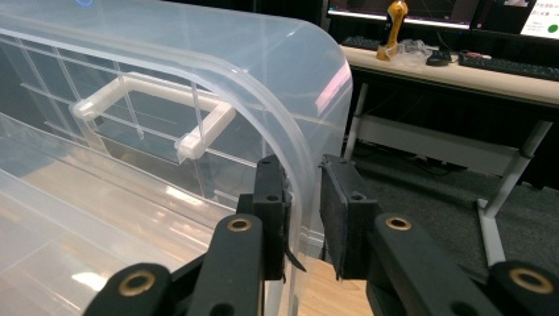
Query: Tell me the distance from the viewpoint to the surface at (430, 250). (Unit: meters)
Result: 0.062 meters.
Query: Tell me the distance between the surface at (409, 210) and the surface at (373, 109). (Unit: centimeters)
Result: 57.9 centimeters.
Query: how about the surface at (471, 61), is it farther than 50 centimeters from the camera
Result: Yes.
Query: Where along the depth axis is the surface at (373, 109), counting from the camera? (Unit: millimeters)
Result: 1626 millimeters.
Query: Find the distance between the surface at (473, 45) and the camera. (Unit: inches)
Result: 48.5 inches.
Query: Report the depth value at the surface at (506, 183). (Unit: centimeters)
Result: 130.6 centimeters.
